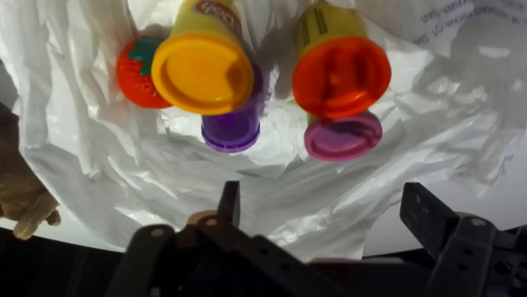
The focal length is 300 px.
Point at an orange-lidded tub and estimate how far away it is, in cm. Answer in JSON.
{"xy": [201, 66], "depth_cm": 15.1}
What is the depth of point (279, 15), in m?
0.18
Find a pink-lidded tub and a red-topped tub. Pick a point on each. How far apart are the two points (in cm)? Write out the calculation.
Pink-lidded tub: pixel (343, 138), depth ≈ 20.6 cm
Red-topped tub: pixel (341, 72), depth ≈ 15.9 cm
Difference in the image plane ≈ 3.5 cm
Depth difference = 20.6 − 15.9 = 4.7 cm
Total distance = √(difference in the image plane² + depth difference²) = √(3.5² + 4.7²) = 5.9 cm
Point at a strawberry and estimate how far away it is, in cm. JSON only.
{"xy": [138, 76], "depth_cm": 17.6}
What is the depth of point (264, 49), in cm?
19.8
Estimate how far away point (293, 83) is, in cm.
16.3
